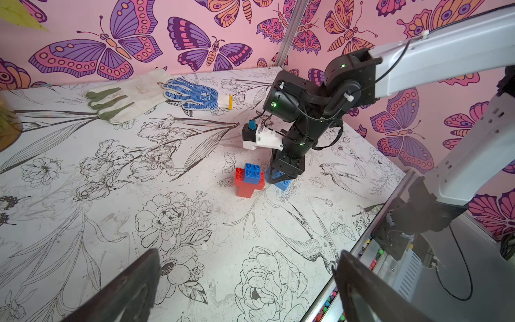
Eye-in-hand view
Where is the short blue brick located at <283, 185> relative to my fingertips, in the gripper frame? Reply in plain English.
The TCP reaches the short blue brick located at <283, 185> after a tool-frame translation of 83 mm right, 169 mm down and 305 mm forward.

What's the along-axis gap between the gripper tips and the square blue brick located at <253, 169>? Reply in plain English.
257 mm.

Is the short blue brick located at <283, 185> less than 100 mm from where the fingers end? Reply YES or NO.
NO.

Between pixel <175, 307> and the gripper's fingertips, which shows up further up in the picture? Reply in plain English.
In the picture, the gripper's fingertips appear further up.

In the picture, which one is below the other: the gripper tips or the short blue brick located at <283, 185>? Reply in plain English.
The gripper tips appear below the short blue brick located at <283, 185> in the picture.

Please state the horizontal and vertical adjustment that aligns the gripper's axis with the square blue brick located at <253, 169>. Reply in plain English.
Move the gripper 7 mm right and 99 mm down.

